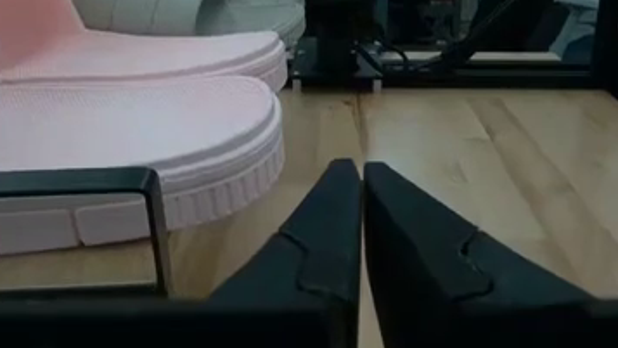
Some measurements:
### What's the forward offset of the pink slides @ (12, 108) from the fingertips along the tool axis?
10.4 centimetres

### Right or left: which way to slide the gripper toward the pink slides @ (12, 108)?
left

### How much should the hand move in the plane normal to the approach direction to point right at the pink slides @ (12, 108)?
12.6 centimetres left, 2.3 centimetres down

